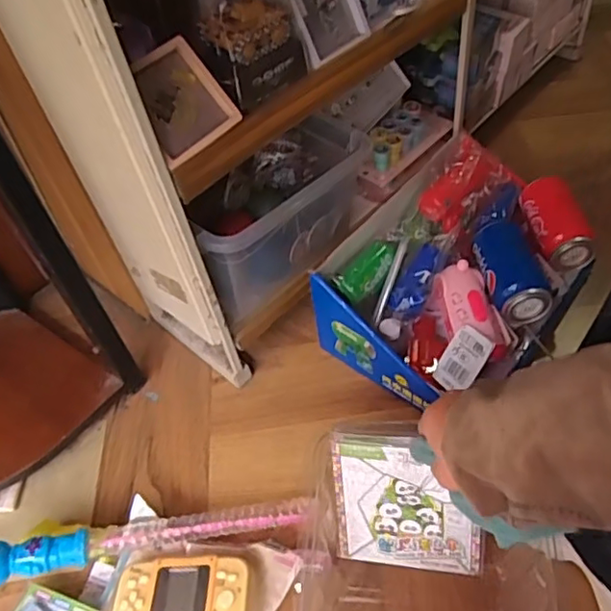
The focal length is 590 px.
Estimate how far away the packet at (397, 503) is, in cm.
56.2
